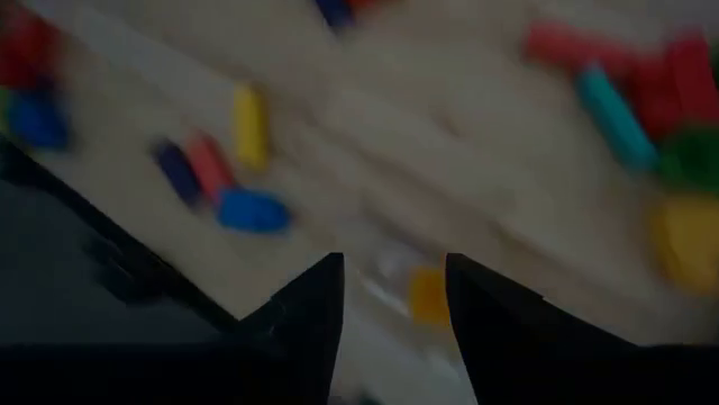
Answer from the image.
Query: Does the end effector need a leftward or rightward shift to align with the orange block seen at (428, 295)?
Result: Pretty sure it's right.
Query: Up or down, going by the wrist camera, to point the end effector at the orange block seen at (428, 295)?
Result: Head down to aim at the orange block seen at (428, 295).
Query: How far should I advance the hand so its fingertips are level with the orange block seen at (428, 295)?
Result: Estimated 13 cm.
